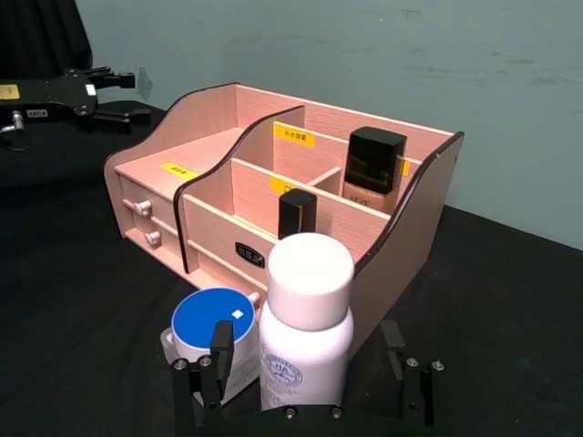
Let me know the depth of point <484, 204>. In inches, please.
18.1 inches
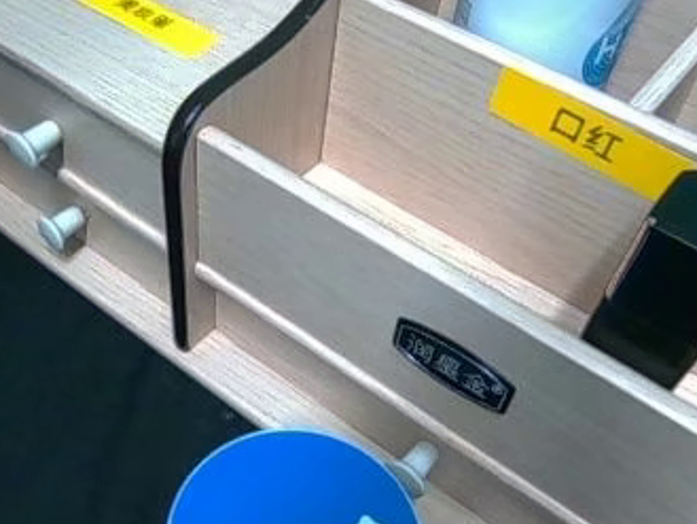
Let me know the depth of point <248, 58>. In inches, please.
8.3 inches
